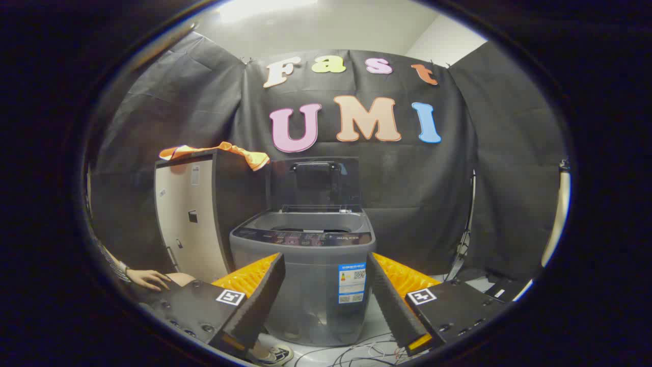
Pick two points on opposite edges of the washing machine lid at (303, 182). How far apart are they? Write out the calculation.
Actual size ≈ 34.9 cm
Opposite edges: (269, 183), (358, 182)
Size in pixels = √((358 − 269)² + (183 − 182)²) = 89 px
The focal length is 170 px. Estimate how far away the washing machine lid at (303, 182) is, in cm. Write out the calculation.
Depth = focal length × actual size / size in pixels = 170 × 34.9 / 89 = 66.7 cm
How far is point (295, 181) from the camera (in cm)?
63.1
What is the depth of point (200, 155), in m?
0.34
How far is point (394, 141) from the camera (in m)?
0.77
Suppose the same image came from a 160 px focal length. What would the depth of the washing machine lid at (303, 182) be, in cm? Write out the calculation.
Depth = focal length × actual size / size in pixels = 160 × 34.9 / 89 = 62.7 cm
